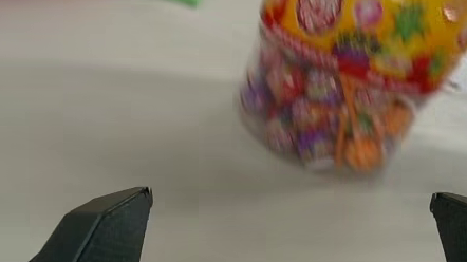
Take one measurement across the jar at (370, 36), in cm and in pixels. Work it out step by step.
Physical size ≈ 12.3 cm
Opposite edges: (263, 3), (456, 63)
Size in pixels = √((456 − 263)² + (63 − 3)²) = 202 px
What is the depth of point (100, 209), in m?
0.078
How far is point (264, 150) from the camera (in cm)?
27.7
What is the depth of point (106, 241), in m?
0.074
